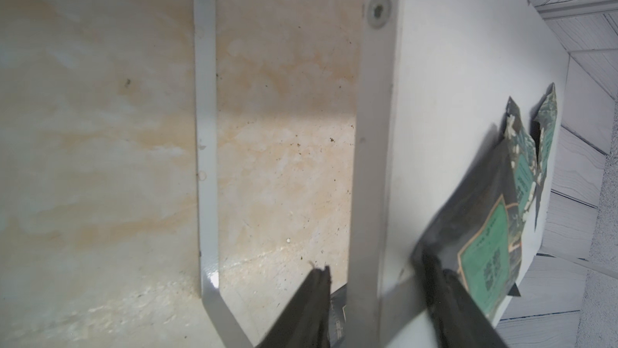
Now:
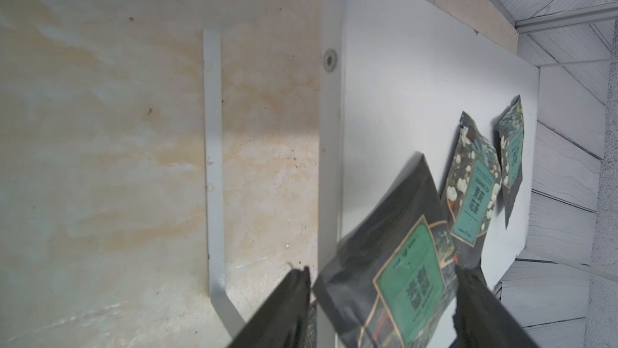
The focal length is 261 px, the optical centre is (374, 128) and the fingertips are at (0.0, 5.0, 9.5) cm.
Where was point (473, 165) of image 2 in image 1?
[517, 161]
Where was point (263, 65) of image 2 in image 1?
[265, 35]
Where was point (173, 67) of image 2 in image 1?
[157, 31]
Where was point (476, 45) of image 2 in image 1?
[526, 19]
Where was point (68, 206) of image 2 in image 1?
[24, 195]
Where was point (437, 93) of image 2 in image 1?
[487, 72]
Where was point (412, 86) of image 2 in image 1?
[467, 60]
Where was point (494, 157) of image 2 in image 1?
[532, 152]
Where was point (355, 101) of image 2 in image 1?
[410, 72]
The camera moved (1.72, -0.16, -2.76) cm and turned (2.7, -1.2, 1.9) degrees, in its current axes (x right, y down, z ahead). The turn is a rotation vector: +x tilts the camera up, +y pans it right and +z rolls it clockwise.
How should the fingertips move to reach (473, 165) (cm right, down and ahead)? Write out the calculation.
In image 1: (517, 161)
Lens distortion: small
Without the rotation = (517, 161) rotated by (-2.7, 1.2, -1.9) degrees = (526, 169)
Disparity in x = 526 - 473 = 53 px
Pixels from centre = 526 - 374 = 152 px
Depth = (focal length · move right - pixels from centre · move ahead) / disparity = (261 · 1.72 - 152 · (-2.76)) / 53 = (448.92 - (-419.52)) / 53 = 868.44 / 53 = 16.4 cm
Right of the camera = (x - centre x) · depth / focal length = (473 - 374) · 16.4 / 261 = 6.2 cm
Down from the camera = (y - centre y) · depth / focal length = (165 - 128) · 16.4 / 261 = 2.3 cm
Offset = (right, down, depth) - fingertips = (6.2, 2.3, 16.4) - (0.0, 5.0, 9.5) = (6.2, -2.7, 6.9) cm
Is that point where the fingertips would close? no
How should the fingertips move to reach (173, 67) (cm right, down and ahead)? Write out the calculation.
In image 1: (157, 31)
Lens distortion: small
Without the rotation = (157, 31) rotated by (-2.7, 1.2, -1.9) degrees = (167, 53)
Disparity in y = 53 - 67 = -14 px
Pixels from centre = 53 - 128 = -75 px
Depth = (focal length · move down - pixels from centre · move ahead) / disparity = (261 · (-0.16) - (-75) · (-2.76)) / (-14) = (-41.76 - 207) / (-14) = -248.76 / (-14) = 17.8 cm
Right of the camera ≈ -13.7 cm
Down from the camera ≈ -3.9 cm
Offset = (right, down, depth) - fingertips = (-13.7, -3.9, 17.8) - (0.0, 5.0, 9.5) = (-13.7, -8.9, 8.3) cm
Is that point where the fingertips would close? no
